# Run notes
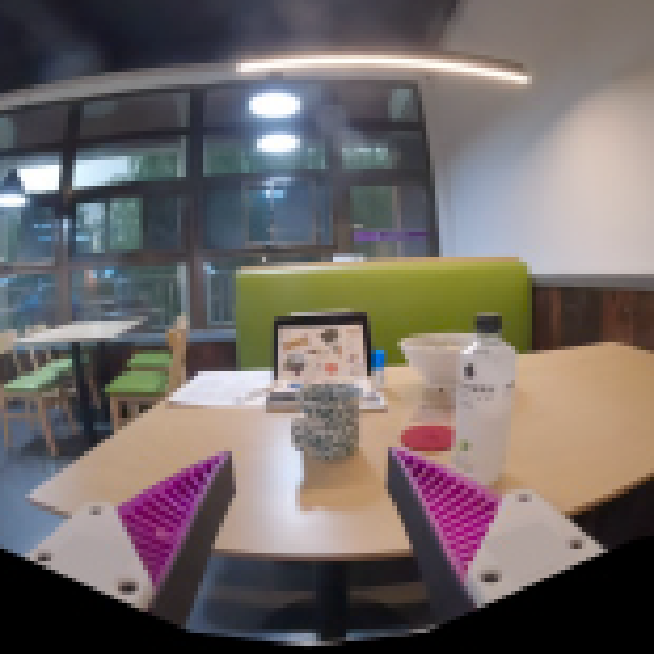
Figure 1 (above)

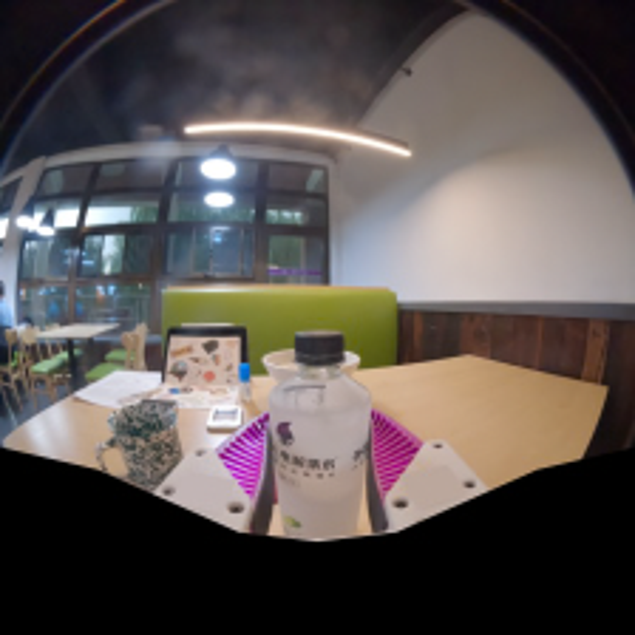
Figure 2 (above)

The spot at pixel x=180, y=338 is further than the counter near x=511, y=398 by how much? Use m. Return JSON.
{"estimate_m": 0.22}
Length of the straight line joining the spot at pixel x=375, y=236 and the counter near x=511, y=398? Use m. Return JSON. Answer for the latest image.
{"estimate_m": 1.93}
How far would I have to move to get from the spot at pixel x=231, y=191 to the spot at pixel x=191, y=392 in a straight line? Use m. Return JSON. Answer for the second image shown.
{"estimate_m": 3.10}
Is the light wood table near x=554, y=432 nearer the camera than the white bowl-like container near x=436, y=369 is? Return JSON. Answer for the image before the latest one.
{"estimate": true}
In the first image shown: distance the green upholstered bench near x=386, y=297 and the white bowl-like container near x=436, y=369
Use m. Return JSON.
{"estimate_m": 0.79}
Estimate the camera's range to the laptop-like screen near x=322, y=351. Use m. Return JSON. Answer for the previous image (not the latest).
{"estimate_m": 0.93}
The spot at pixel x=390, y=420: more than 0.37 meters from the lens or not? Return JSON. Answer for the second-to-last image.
{"estimate": true}
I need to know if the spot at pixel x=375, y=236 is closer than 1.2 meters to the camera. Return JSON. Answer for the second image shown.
{"estimate": false}
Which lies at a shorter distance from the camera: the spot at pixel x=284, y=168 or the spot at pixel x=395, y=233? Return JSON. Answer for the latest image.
{"estimate": "spot at pixel x=395, y=233"}
